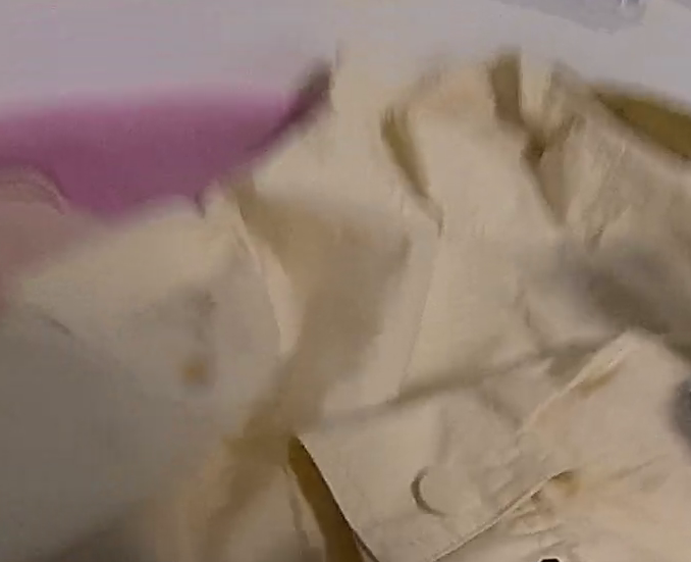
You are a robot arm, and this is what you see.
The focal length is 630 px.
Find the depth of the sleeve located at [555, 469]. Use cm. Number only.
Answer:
19.4
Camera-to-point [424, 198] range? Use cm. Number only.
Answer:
32.2
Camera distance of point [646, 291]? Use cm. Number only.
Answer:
30.6
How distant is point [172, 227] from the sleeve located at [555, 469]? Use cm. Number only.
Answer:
16.1
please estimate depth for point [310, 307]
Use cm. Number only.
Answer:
25.1
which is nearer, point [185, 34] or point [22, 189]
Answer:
point [22, 189]
